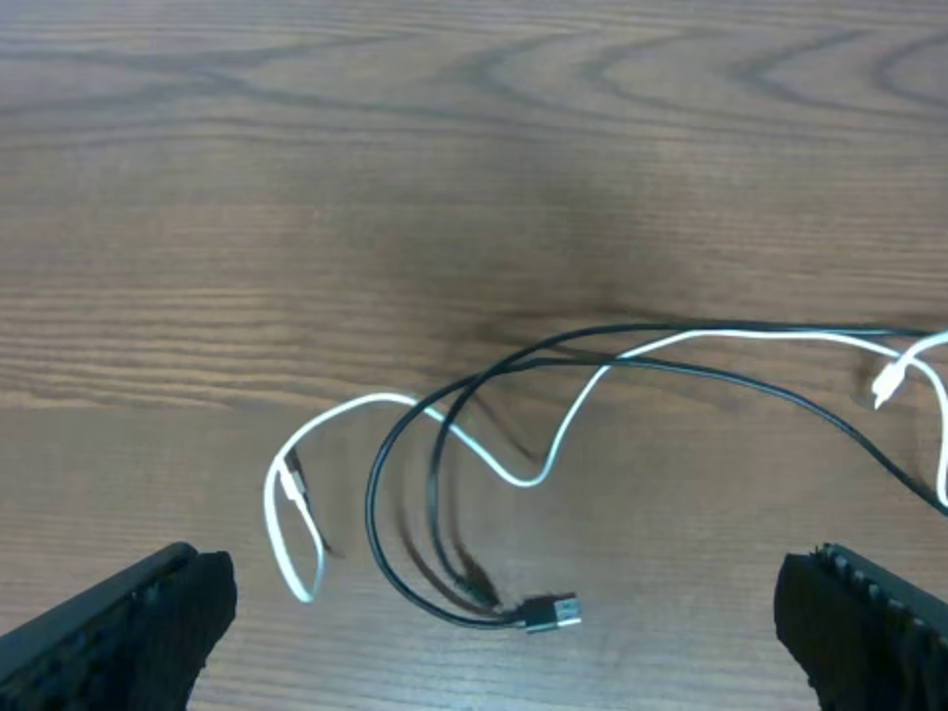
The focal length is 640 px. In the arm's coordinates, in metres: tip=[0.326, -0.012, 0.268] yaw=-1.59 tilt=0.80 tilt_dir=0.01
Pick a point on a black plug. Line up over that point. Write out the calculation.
Black plug: pixel (552, 613)
Spot straight below the gripper: (516, 587)
Gap right in the image: about 0.019 m
Gap up in the image: about -0.013 m
Image right, in the arm's axes = (cos(yaw), sin(yaw)) = (cos(-1.59), sin(-1.59)) = (-0.019, -1.000)
Image up, in the arm's axes = (-sin(yaw), cos(yaw)) = (1.000, -0.019)
Move = gap right * image right + gap up * image up = 0.019 * (-0.019, -1.000) + (-0.013) * (1.000, -0.019) = (-0.013, -0.019) m
Target = tip + move = (0.326, -0.012) + (-0.013, -0.019) = (0.313, -0.031) m
Distance to move = sqrt((-0.013)^2 + (-0.019)^2) = 0.023 m
Lined up to begin with (within 0.02 m)? 0.023 >= 0.02, so no
